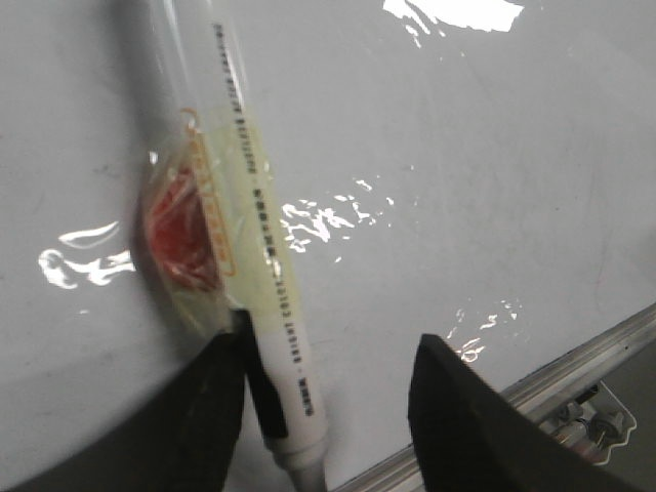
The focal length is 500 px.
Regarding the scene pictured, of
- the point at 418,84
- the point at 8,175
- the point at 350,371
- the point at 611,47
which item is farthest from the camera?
the point at 611,47

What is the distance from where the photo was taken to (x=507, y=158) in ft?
0.705

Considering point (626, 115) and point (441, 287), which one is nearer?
point (441, 287)

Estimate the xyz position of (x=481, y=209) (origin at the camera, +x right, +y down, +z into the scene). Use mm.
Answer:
(61, -6, 203)

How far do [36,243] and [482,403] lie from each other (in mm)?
91

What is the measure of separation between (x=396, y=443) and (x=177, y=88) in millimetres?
133

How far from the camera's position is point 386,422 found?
16.8 centimetres

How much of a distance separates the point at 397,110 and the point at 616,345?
20.2 cm

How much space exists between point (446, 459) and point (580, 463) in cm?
2.6

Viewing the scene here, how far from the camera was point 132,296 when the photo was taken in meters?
0.115

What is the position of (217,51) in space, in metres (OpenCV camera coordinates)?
(-0.022, -0.034, 0.099)

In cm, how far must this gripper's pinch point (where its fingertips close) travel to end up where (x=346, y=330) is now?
4.0

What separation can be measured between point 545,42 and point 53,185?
0.218m

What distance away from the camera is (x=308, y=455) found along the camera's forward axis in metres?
0.112

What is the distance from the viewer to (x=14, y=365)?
10.1 centimetres

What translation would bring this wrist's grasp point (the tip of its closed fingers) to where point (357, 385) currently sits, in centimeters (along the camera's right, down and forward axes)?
(0.9, 1.7, 4.3)

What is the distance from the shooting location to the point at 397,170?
0.171 metres

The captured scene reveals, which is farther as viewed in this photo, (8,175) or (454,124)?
(454,124)

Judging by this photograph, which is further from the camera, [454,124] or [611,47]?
[611,47]

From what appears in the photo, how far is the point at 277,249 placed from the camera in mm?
104

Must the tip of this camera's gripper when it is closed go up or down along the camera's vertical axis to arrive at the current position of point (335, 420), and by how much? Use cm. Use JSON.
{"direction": "down", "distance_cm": 2.6}

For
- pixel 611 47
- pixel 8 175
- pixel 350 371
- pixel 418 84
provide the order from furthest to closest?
pixel 611 47, pixel 418 84, pixel 350 371, pixel 8 175

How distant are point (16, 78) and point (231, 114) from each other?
43 millimetres

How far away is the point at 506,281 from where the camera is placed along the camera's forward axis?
0.703ft

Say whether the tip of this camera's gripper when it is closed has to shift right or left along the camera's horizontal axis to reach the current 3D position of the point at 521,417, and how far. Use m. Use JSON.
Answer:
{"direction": "right", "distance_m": 0.032}

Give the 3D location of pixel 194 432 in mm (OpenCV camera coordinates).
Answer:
(-20, 30, 75)

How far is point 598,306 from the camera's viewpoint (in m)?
0.272
